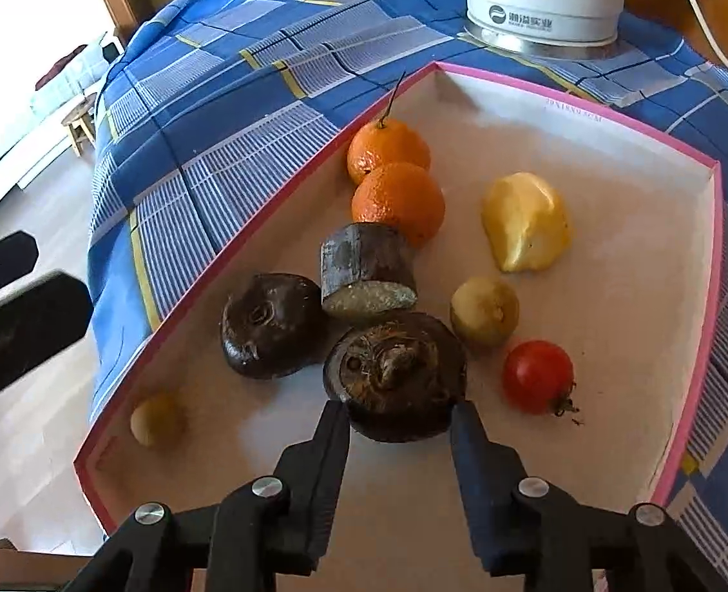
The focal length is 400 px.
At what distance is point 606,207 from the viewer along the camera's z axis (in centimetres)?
17.3

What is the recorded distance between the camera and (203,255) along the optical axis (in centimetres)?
20.7

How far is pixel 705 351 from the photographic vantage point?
10.2 cm

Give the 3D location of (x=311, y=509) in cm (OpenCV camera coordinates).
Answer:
(-1.2, 4.5, 7.6)

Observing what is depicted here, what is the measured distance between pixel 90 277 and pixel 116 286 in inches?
2.05

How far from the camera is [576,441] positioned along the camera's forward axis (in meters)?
0.12

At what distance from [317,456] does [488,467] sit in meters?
0.04

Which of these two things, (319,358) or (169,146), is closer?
(319,358)

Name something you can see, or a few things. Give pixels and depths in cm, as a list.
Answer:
- small yellowish fruit [157, 420]: 14.0 cm
- pink-rimmed tray [716, 269]: 11.6 cm
- red tomato [538, 374]: 11.7 cm
- small yellow-green fruit [485, 311]: 13.3 cm
- dark cut chunk [367, 272]: 13.7 cm

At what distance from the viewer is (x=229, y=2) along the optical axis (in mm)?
574

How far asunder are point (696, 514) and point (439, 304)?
14.5 cm

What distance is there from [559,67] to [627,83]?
5.8 cm

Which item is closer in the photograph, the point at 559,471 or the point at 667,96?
the point at 559,471

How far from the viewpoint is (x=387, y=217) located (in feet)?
0.51

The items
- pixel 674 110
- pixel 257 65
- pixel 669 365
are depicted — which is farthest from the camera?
pixel 257 65

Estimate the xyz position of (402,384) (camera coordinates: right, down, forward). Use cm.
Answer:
(1.2, 2.7, 12.0)

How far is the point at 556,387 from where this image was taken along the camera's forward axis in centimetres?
11.5

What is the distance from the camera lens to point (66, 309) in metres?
0.08
